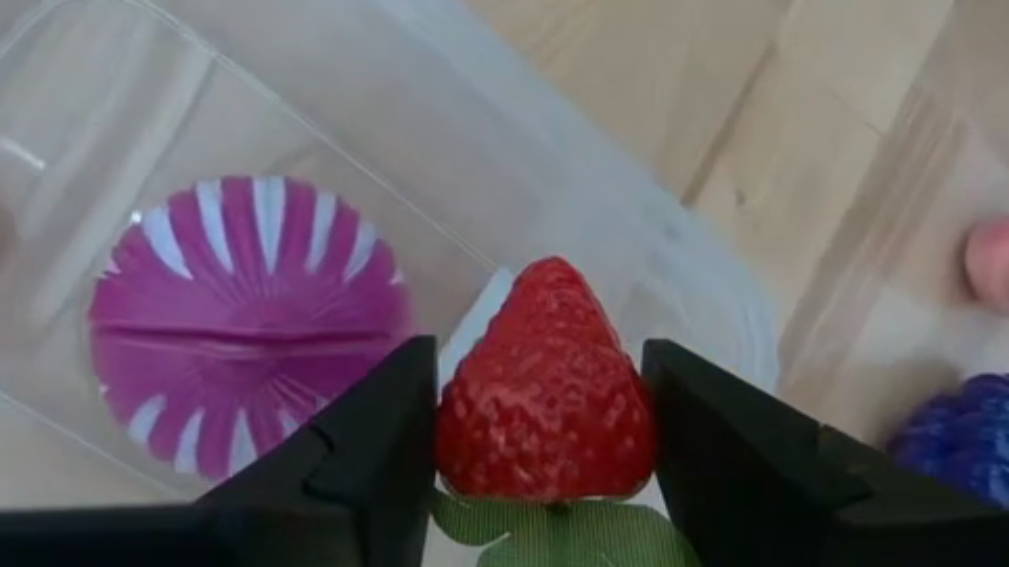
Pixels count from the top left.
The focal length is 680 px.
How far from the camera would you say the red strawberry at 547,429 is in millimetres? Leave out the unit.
85

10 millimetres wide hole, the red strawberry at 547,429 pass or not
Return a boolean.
False

